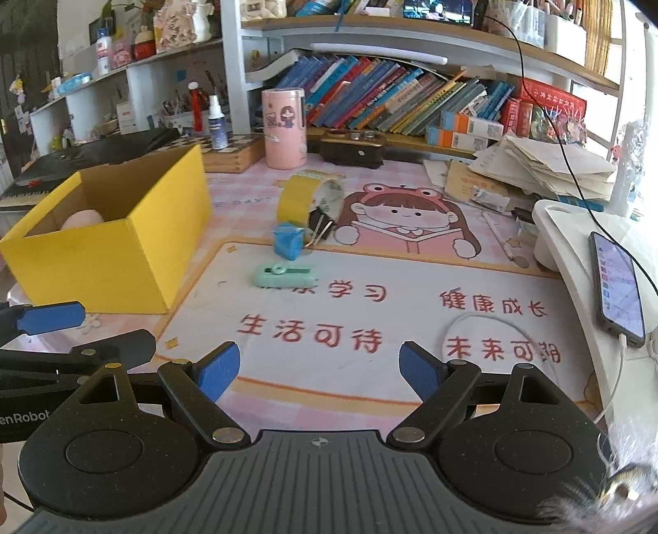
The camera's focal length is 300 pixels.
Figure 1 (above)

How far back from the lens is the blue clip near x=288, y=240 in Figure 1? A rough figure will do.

35 centimetres.

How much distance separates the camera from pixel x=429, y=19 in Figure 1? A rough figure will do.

44 centimetres.

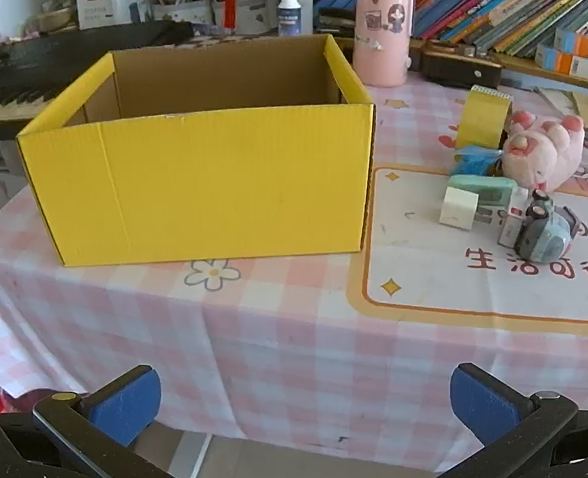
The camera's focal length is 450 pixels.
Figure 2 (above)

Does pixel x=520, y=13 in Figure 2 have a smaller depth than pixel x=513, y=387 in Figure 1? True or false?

False.

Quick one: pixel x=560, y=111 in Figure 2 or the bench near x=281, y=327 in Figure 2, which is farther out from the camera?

Pixel x=560, y=111 in Figure 2.

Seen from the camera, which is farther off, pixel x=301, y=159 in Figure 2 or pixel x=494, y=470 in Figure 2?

Pixel x=301, y=159 in Figure 2.

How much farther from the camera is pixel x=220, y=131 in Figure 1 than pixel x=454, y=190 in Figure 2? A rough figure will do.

21 centimetres.

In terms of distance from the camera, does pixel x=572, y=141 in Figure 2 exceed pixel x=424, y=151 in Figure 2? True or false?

False.

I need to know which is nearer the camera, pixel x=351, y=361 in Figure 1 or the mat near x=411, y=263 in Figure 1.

Pixel x=351, y=361 in Figure 1.

